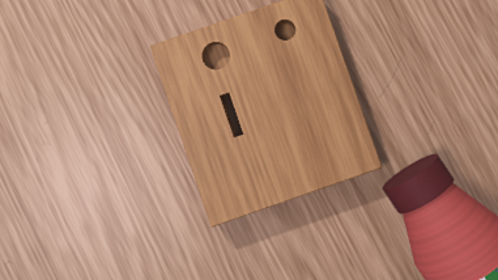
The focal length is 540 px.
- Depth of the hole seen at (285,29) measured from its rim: 11 mm
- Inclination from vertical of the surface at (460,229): 69 deg
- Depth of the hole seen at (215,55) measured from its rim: 8 mm
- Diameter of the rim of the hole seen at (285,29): 10 mm
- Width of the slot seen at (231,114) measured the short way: 5 mm
